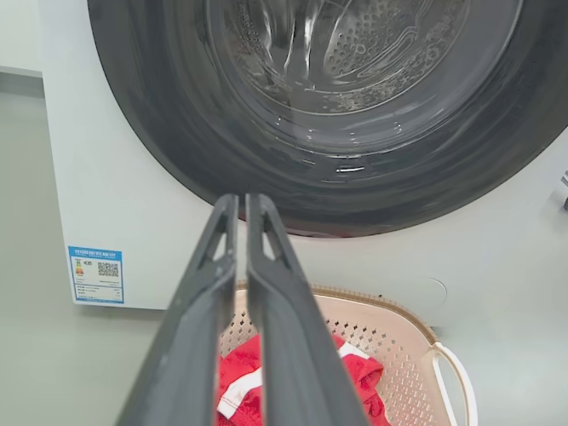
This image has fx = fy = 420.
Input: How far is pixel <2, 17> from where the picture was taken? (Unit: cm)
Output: 94.6
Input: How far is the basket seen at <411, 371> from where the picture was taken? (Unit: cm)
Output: 53.6
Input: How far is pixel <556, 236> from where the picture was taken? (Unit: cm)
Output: 113.3
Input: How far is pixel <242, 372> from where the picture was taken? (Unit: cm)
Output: 51.0
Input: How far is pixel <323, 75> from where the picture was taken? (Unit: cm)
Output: 44.2
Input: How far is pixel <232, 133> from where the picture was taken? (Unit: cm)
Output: 42.4
